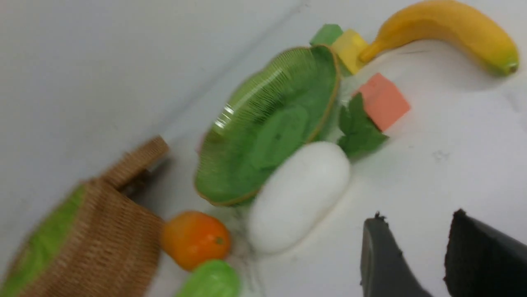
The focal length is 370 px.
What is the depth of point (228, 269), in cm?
38.1
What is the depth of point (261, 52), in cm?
74.4
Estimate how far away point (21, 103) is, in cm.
83.9
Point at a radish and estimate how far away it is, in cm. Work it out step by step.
Pixel: (298, 196)
Opposite edges: (251, 247), (341, 149)
Size in pixels = √((341 - 251)² + (247 - 149)²) = 133 px
True size ≈ 13.2 cm
Depth = focal length × true size / size in pixels = 370 × 13.2 / 133 = 36.7 cm
